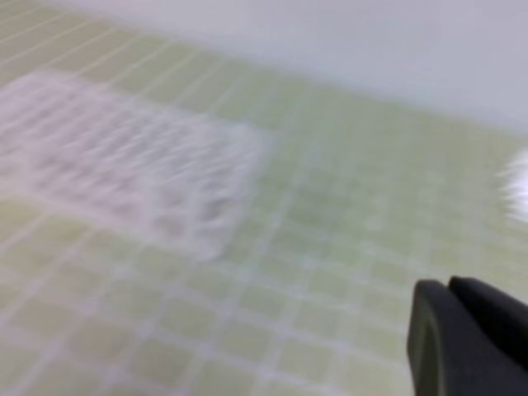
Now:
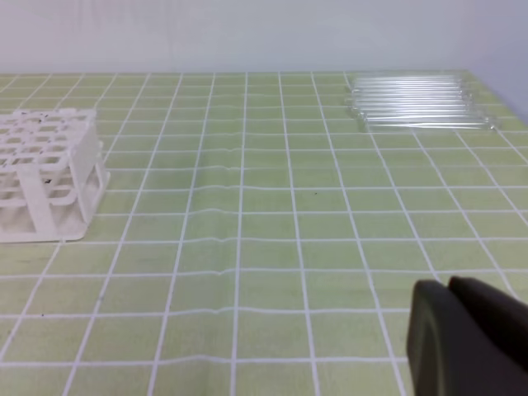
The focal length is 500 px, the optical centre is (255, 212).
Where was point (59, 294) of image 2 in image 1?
[191, 312]
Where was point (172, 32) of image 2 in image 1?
[342, 53]
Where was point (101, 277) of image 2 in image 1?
[228, 307]
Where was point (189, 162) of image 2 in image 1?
[327, 203]
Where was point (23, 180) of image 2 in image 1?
[188, 199]
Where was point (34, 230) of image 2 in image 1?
[180, 238]
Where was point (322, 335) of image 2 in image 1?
out of view
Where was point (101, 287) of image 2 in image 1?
[227, 318]
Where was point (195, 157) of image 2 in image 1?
[334, 199]
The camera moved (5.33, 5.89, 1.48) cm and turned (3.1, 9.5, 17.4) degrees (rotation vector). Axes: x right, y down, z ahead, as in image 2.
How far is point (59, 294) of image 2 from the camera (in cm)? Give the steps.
Match in image 1: (191, 312)
Lens distortion: small
Corrected for the turn = (191, 312) rotated by (-3.1, -9.5, -17.4) degrees = (143, 372)
Disparity in x = 143 − 59 = 84 px
Pixels from centre = 143 − 255 = -112 px
Depth = (focal length × move right − pixels from centre × move ahead) / disparity = (500 × 5.33 − (-112) × 1.48) / 84 = (2665 − (-165.76)) / 84 = 2830.76 / 84 = 33.7 cm
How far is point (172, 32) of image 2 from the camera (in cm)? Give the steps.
Match in image 1: (342, 53)
Lens distortion: small
Corrected for the turn = (342, 53) rotated by (-3.1, -9.5, -17.4) degrees = (213, 77)
Disparity in y = 77 − 32 = 45 px
Pixels from centre = 77 − 212 = -135 px
Depth = (focal length × move down − pixels from centre × move ahead) / disparity = (500 × 5.89 − (-135) × 1.48) / 45 = (2945 − (-199.8)) / 45 = 3144.8 / 45 = 69.9 cm
